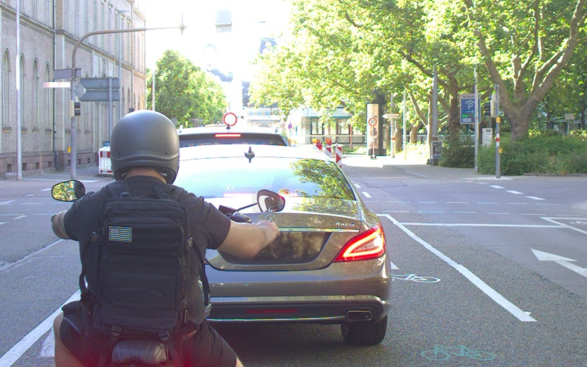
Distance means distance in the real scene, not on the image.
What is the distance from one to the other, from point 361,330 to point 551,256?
9.03 metres

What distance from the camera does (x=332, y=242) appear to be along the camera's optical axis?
364 inches

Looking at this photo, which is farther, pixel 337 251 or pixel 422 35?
pixel 422 35

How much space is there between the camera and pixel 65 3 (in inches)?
2366

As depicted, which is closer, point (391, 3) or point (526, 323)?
point (526, 323)

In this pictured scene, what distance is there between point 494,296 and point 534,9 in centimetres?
3905

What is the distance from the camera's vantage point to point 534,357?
9.98 meters

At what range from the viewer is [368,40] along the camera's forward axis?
7793cm

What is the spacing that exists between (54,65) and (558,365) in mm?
49156

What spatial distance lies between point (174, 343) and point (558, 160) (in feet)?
165

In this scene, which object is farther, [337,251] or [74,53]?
[74,53]

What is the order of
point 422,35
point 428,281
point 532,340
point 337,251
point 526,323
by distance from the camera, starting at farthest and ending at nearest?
point 422,35 → point 428,281 → point 526,323 → point 532,340 → point 337,251

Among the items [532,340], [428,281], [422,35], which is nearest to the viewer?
[532,340]

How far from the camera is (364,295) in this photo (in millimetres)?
9217

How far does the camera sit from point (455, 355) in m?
10.0

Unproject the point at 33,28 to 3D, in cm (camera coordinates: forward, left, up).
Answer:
(4856, 888, 525)

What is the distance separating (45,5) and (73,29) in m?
5.60

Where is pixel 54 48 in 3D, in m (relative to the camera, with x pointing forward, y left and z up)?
(57.46, 9.64, 5.43)

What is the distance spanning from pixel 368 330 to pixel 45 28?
1837 inches

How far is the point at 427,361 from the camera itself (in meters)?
9.69

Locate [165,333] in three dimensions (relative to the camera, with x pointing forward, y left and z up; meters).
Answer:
(4.88, 0.44, -0.51)

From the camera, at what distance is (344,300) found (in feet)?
30.1

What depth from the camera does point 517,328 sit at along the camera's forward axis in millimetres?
11422
